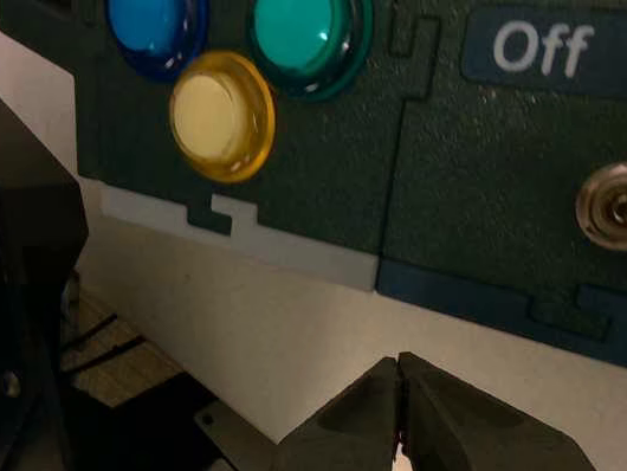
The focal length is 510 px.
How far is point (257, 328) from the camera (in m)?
0.261
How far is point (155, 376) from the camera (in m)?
0.305
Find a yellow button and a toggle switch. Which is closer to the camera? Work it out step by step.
Yellow button: pixel (220, 114), depth ≈ 12.3 cm
Toggle switch: pixel (625, 213), depth ≈ 9.1 cm
Depths: 9.1 < 12.3
Answer: toggle switch
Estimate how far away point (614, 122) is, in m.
0.093
